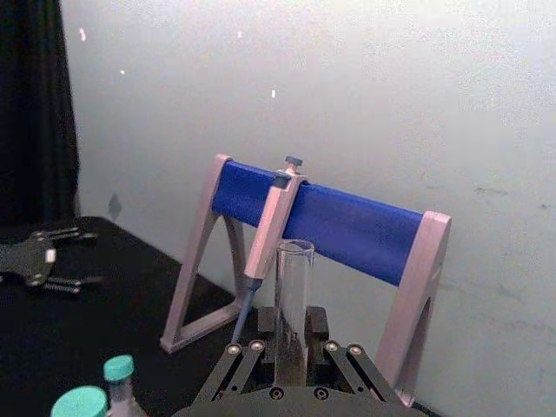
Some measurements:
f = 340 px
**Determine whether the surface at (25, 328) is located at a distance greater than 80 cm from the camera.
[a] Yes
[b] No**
b

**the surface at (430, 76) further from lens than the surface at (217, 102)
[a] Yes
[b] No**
b

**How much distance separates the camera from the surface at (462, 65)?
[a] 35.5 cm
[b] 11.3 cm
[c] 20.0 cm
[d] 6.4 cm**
a

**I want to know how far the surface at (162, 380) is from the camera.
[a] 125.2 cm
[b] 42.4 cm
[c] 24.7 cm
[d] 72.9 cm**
b

